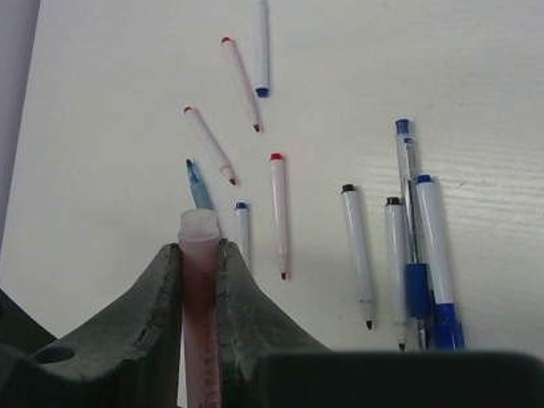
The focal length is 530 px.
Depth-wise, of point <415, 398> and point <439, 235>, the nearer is point <415, 398>.
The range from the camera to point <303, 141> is 36.1 cm.
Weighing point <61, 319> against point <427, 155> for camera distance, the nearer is point <427, 155>.
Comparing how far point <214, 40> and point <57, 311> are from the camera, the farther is point <57, 311>.
